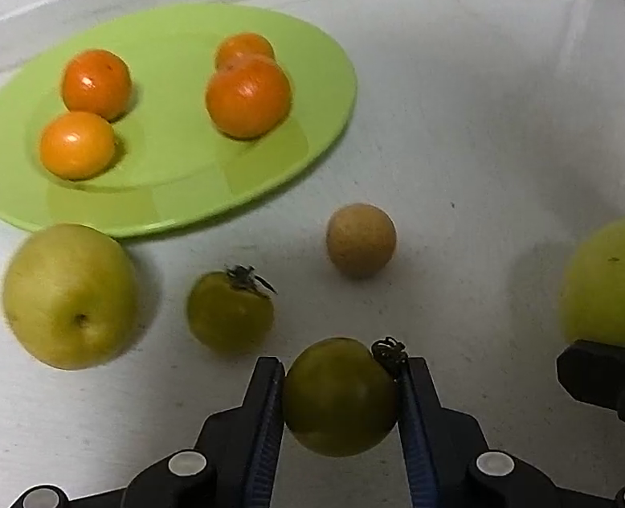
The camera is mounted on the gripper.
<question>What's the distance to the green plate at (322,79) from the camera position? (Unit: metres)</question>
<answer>around 0.257m</answer>
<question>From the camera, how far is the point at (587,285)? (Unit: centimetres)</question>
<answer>around 11.8cm</answer>
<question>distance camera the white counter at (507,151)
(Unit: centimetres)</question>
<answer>around 24.7cm</answer>
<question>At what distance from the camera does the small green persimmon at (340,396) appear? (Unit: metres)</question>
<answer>around 0.105m</answer>
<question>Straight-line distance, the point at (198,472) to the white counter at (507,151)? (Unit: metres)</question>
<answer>around 0.231m</answer>
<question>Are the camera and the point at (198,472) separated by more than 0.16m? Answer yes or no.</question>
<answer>no</answer>
